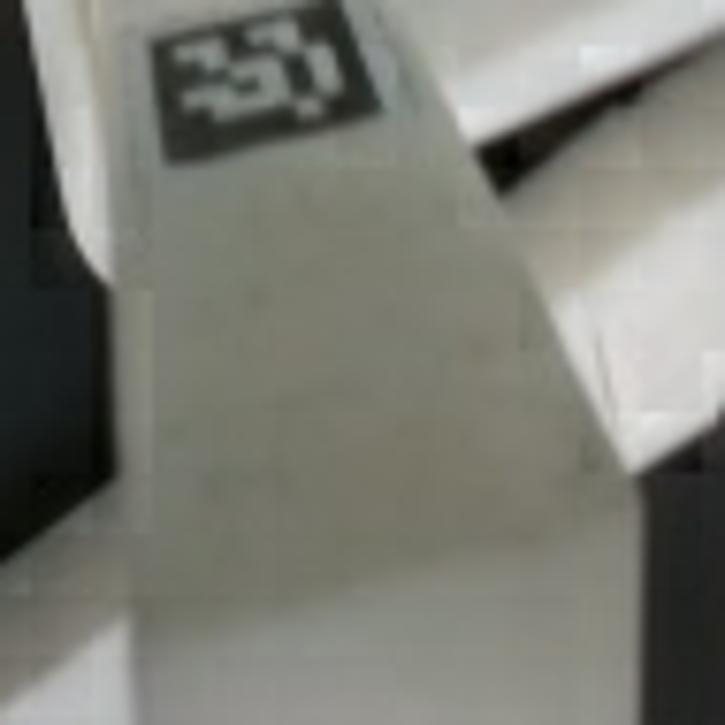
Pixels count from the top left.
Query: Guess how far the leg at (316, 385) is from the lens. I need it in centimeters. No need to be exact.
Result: Around 8 cm.
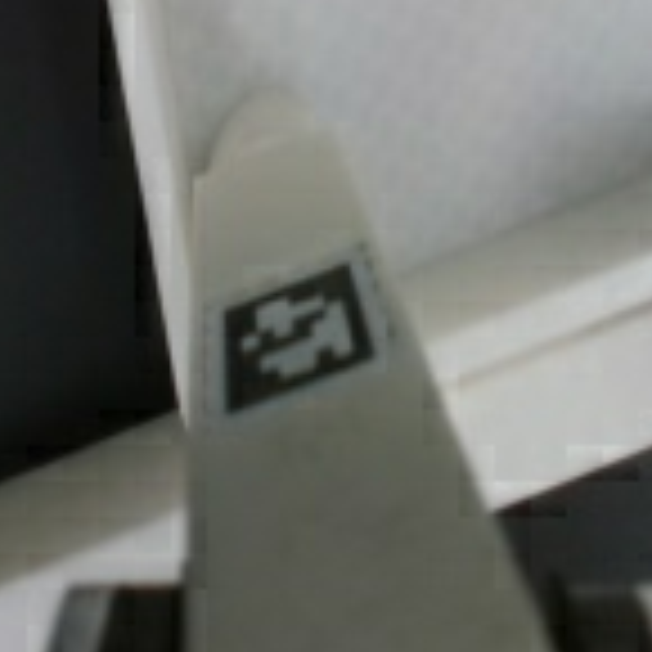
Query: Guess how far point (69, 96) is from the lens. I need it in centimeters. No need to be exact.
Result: Around 17 cm.
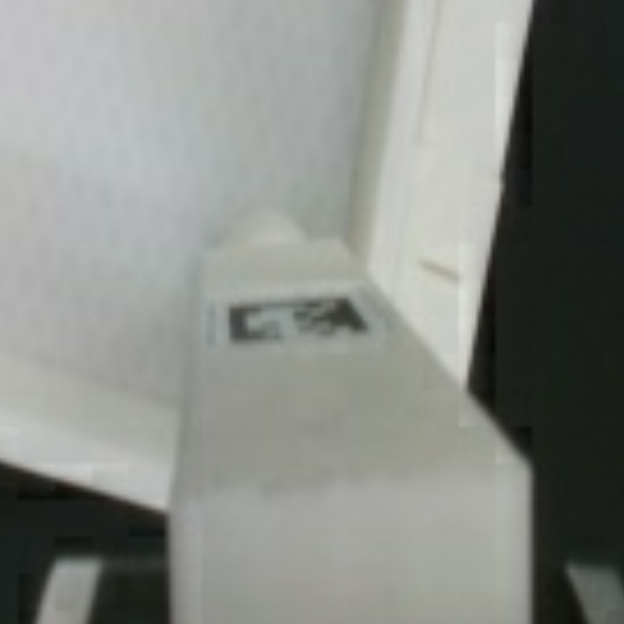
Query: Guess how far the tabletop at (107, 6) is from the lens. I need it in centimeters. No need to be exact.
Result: Around 18 cm.
